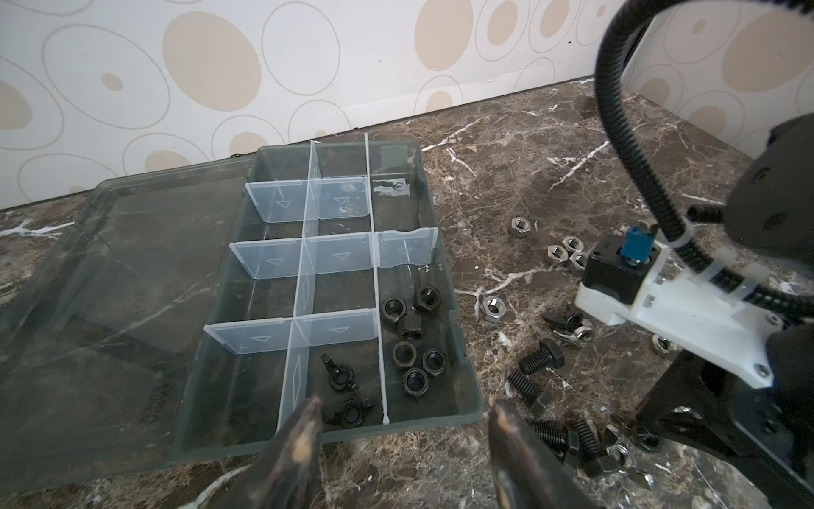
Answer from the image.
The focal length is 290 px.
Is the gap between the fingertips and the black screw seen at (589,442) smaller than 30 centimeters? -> yep
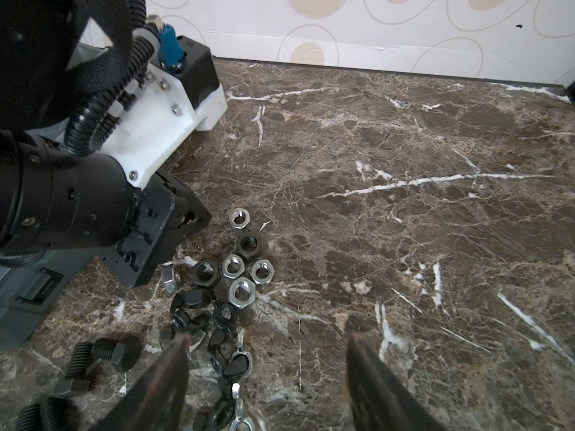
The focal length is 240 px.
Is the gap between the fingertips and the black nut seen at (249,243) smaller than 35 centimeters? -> yep
